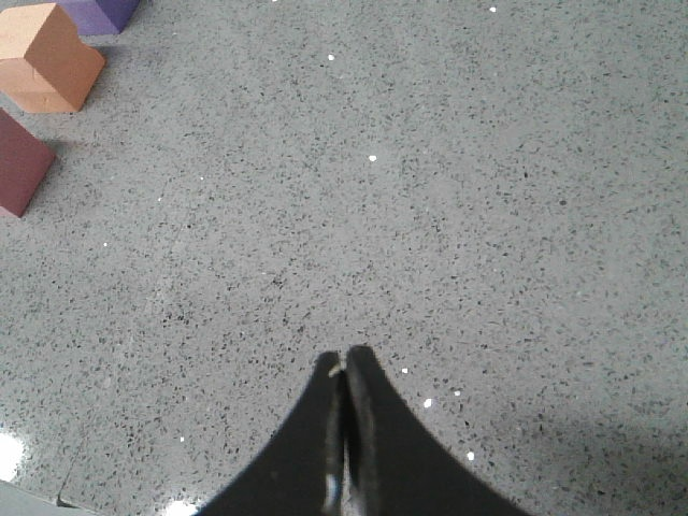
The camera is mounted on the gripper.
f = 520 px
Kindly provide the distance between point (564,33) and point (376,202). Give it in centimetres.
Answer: Straight line: 17.0 cm.
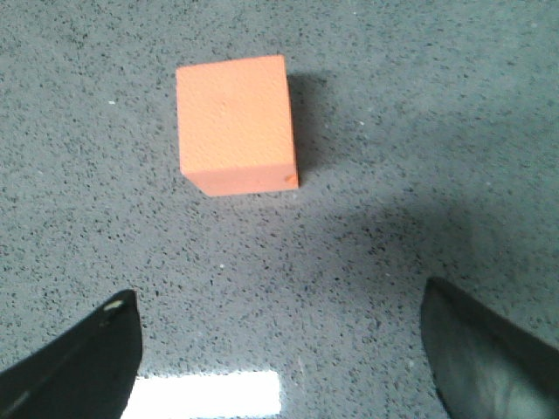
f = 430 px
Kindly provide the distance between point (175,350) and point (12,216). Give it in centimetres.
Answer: Straight line: 14.4 cm.
